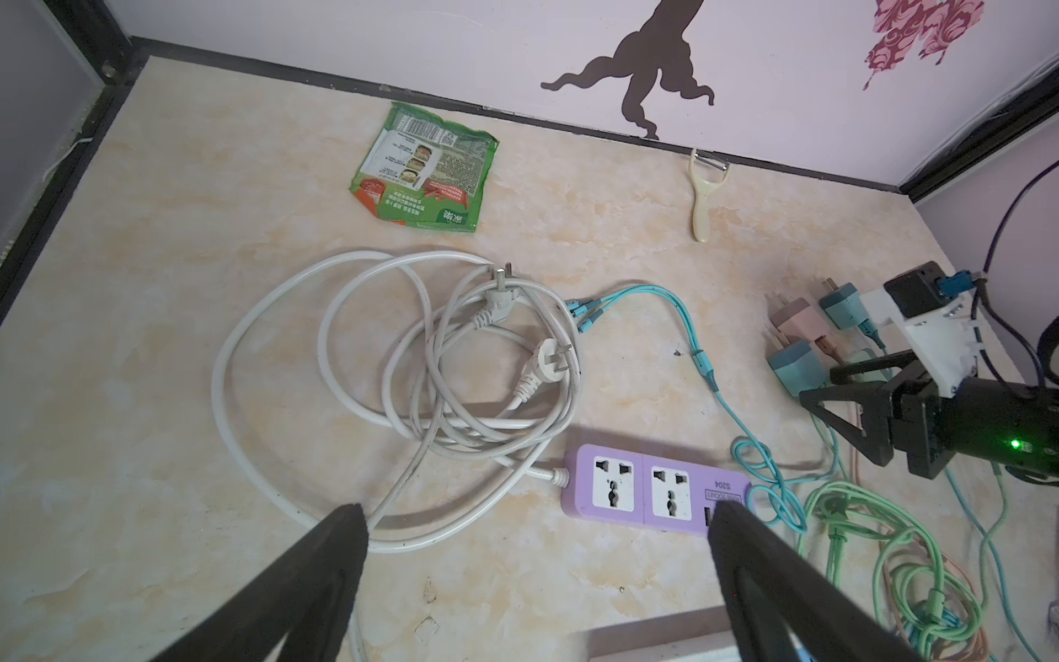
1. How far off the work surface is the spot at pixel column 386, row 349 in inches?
0
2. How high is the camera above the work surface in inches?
12
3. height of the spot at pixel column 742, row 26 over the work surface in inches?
5
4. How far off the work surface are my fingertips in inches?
8
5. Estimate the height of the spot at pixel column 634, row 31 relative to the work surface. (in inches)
4
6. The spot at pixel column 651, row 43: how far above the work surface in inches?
4
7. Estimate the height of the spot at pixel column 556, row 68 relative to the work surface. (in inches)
2
